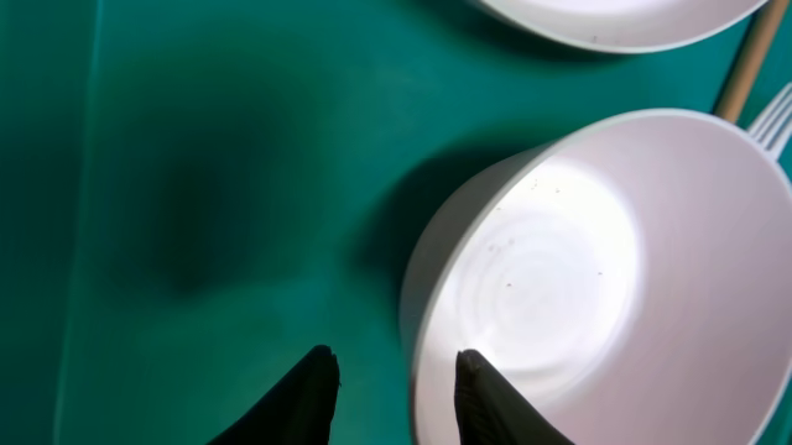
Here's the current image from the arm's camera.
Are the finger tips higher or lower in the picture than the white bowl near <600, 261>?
Lower
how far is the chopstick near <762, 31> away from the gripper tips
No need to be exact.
18 centimetres
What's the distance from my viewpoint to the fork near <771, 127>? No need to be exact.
15 centimetres
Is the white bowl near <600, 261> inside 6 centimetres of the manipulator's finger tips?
No
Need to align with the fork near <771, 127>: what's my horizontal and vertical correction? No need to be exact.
Right by 15 centimetres, then up by 4 centimetres
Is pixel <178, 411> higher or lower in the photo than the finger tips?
Lower
